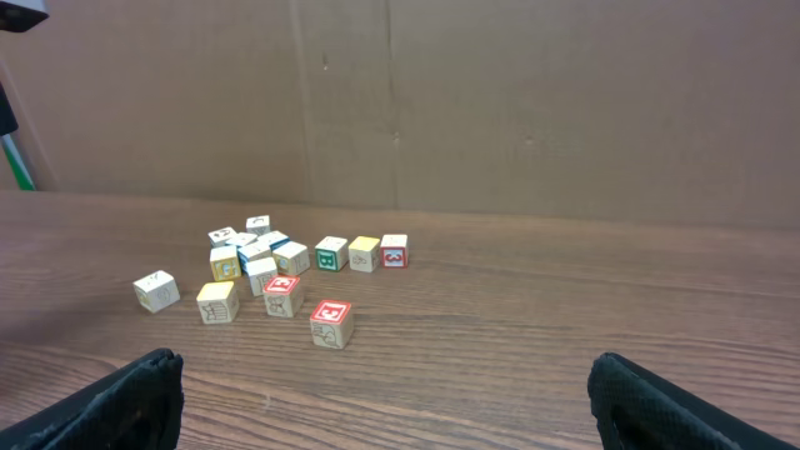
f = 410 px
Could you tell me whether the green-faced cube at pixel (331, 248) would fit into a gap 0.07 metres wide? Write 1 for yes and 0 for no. 1
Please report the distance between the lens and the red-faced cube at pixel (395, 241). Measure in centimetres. 49.0 centimetres
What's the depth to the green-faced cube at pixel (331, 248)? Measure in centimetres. 48.6 centimetres
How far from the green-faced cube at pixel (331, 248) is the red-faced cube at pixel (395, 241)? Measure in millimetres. 77 millimetres
